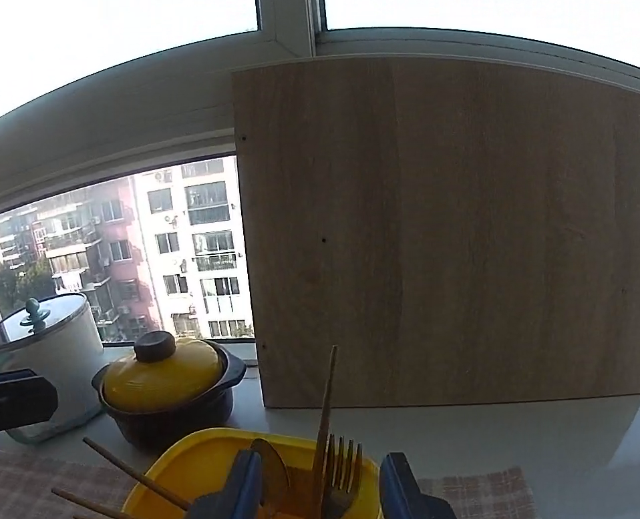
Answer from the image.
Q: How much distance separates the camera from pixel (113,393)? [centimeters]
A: 40.4 centimeters
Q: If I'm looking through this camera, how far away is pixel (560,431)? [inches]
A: 15.6 inches
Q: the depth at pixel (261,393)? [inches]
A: 20.7 inches
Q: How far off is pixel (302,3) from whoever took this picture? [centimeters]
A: 42.6 centimeters
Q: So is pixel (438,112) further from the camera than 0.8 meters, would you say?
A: No
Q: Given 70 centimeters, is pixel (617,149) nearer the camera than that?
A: Yes
